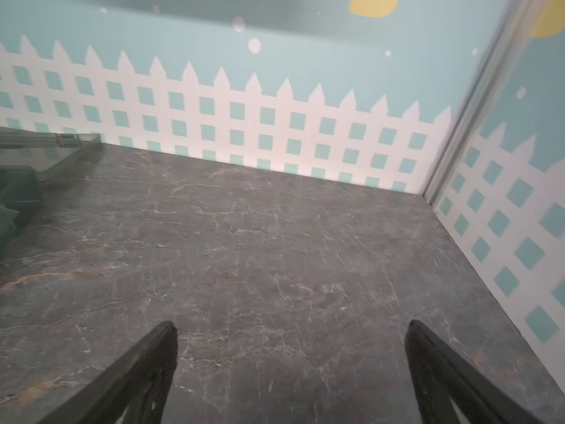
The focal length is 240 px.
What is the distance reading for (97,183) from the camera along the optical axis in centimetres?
37.4

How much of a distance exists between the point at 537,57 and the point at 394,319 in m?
0.393

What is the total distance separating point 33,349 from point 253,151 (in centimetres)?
40.6

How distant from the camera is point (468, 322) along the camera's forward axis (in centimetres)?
25.5

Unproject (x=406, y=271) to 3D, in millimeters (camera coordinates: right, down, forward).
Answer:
(161, 71, 303)

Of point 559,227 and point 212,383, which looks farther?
point 559,227

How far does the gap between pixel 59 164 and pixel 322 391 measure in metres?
0.422

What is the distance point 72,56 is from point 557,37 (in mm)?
764

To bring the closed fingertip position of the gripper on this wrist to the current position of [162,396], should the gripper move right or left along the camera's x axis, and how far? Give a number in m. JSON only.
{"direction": "left", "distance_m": 0.045}

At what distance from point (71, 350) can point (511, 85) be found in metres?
0.608

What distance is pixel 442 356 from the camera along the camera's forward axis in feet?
0.240

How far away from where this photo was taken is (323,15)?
37.3cm

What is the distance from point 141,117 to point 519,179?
659 mm

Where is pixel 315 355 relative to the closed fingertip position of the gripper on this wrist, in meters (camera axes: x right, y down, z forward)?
(0.027, 0.071, 0.115)

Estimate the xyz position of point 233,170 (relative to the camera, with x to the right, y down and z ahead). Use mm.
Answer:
(-93, -76, 460)

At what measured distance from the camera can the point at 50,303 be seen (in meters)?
0.222

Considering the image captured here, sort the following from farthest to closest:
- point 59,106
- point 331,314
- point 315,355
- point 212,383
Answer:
point 59,106 → point 331,314 → point 315,355 → point 212,383

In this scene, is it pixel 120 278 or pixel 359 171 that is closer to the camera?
pixel 120 278

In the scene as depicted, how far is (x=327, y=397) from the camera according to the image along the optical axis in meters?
0.188

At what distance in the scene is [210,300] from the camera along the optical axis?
0.241 metres

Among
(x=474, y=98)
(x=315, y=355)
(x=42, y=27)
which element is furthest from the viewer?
(x=42, y=27)

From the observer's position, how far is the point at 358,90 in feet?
1.388

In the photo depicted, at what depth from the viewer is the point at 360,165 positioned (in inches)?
19.67

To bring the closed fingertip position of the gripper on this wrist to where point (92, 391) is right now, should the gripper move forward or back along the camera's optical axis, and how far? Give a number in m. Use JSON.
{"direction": "back", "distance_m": 0.031}

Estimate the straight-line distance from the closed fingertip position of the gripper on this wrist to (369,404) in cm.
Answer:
14.6

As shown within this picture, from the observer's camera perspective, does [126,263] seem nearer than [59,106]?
Yes

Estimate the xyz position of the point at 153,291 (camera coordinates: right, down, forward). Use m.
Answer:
(-0.128, 0.073, 0.243)
